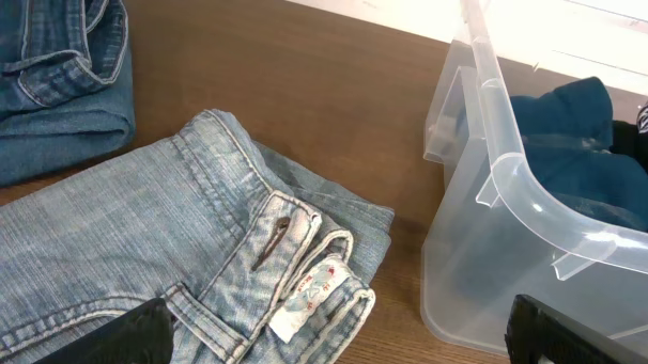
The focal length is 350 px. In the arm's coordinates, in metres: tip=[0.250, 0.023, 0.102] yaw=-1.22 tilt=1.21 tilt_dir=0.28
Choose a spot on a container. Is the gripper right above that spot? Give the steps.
Container: pixel (511, 244)
Going straight down, the gripper lands: below the picture
Error right in the picture ~ 0.077 m
Error up in the picture ~ 0.044 m
Picture right, in the arm's axes = (cos(yaw), sin(yaw)) = (cos(-1.22), sin(-1.22)) = (0.344, -0.939)
Picture up, in the arm's axes = (-sin(yaw), cos(yaw)) = (0.939, 0.344)
Move = error right * picture right + error up * picture up = 0.077 * (0.344, -0.939) + 0.044 * (0.939, 0.344) = (0.068, -0.057) m
Target = tip + move = (0.250, 0.023) + (0.068, -0.057) = (0.318, -0.034) m
Length of the move = sqrt(0.068**2 + (-0.057)**2) = 0.089 m
Lined up (within 0.02 m)? 0.089 >= 0.02, so no
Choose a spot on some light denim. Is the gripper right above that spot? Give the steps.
Light denim: pixel (151, 228)
Going straight down, the gripper lands: below the picture
Error right in the picture ~ -0.092 m
Error up in the picture ~ 0.074 m
Picture right, in the arm's axes = (cos(yaw), sin(yaw)) = (cos(-1.22), sin(-1.22)) = (0.344, -0.939)
Picture up, in the arm's axes = (-sin(yaw), cos(yaw)) = (0.939, 0.344)
Move = error right * picture right + error up * picture up = -0.092 * (0.344, -0.939) + 0.074 * (0.939, 0.344) = (0.038, 0.112) m
Target = tip + move = (0.250, 0.023) + (0.038, 0.112) = (0.288, 0.135) m
Length of the move = sqrt(0.038**2 + 0.112**2) = 0.118 m
Lined up (within 0.02 m)? 0.118 >= 0.02, so no
